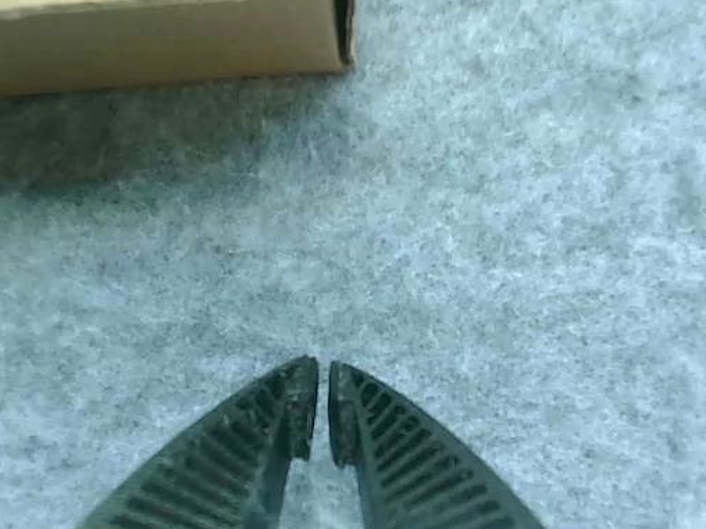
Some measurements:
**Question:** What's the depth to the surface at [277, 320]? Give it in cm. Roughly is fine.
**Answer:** 14

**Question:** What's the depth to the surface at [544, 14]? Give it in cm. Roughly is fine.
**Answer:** 14

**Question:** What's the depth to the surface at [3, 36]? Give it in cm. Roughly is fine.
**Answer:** 12

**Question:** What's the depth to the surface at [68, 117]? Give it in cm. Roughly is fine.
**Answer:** 15

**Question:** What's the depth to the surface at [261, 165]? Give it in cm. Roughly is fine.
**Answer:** 14

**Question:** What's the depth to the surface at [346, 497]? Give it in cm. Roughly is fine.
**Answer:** 13

